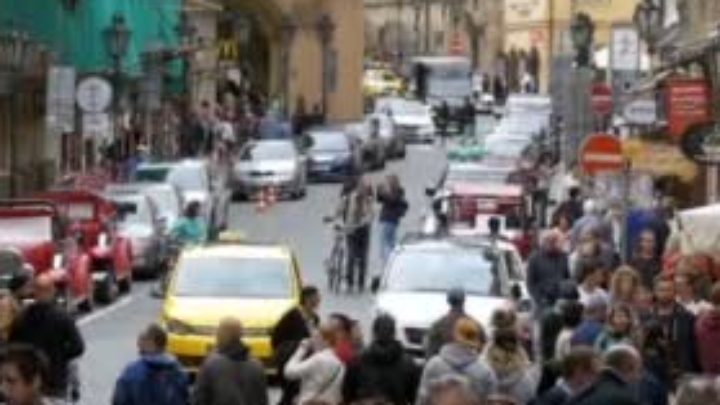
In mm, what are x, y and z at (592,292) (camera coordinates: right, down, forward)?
(1856, 722, 35250)

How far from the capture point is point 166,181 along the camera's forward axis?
68163mm

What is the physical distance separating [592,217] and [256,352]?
9444 mm

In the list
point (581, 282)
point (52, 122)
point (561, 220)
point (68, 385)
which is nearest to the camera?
point (68, 385)

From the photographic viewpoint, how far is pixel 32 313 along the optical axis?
28.4 meters

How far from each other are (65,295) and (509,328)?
77.6ft

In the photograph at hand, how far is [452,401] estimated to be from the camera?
52.1ft

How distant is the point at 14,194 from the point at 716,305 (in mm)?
49199

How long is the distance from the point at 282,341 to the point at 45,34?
4830cm

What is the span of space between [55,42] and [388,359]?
177 ft

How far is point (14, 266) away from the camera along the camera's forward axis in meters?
47.3

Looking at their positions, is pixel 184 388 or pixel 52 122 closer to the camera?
pixel 184 388

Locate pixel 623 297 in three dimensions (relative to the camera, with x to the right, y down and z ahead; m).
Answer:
(1.93, 0.70, 32.31)

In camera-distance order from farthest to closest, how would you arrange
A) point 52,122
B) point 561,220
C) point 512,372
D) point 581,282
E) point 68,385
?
point 52,122 → point 561,220 → point 581,282 → point 68,385 → point 512,372

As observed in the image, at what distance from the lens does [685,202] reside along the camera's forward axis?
192 ft

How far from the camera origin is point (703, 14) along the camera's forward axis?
206ft

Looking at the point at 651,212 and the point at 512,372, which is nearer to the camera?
the point at 512,372

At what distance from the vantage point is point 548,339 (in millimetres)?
31125

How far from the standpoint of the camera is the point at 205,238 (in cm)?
6453

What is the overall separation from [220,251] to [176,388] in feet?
56.6

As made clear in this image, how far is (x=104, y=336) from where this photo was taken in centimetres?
4859

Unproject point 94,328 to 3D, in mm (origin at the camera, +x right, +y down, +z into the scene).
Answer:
(-3031, 1441, 50186)
